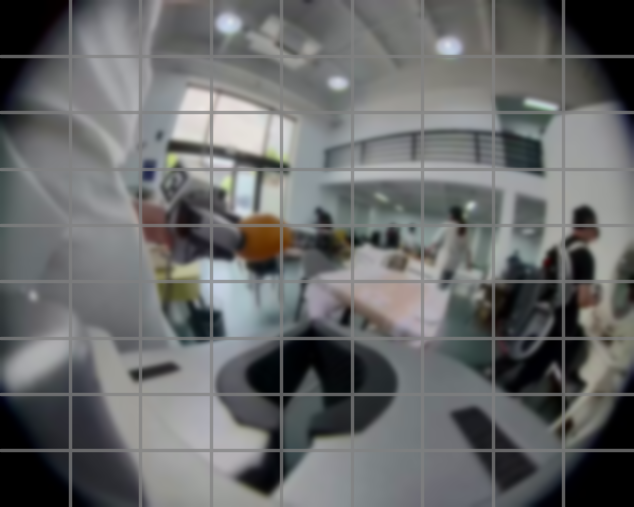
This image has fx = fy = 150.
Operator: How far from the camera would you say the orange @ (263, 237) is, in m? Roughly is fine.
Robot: 0.2
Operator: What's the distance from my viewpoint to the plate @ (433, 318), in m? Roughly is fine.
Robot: 0.6
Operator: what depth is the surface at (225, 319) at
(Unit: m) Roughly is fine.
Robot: 1.5
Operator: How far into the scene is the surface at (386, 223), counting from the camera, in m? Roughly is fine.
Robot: 6.7
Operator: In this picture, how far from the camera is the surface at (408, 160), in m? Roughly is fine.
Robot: 3.1
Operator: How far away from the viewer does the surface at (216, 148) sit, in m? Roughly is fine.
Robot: 3.1
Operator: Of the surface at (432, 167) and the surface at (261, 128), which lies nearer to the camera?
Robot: surface at (432, 167)
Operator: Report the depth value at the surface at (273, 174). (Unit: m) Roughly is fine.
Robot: 4.6
